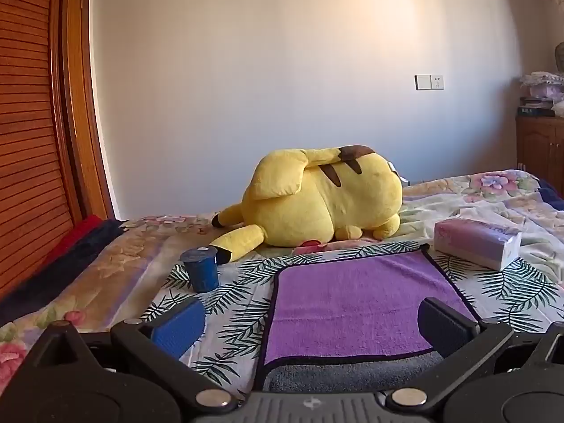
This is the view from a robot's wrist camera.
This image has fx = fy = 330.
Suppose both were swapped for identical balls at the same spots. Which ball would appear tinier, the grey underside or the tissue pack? The tissue pack
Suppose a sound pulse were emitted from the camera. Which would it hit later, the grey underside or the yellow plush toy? The yellow plush toy
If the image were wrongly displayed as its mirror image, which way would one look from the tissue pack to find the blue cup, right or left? Right
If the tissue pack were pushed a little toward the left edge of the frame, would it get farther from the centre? No
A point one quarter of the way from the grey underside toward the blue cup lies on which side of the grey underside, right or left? Left
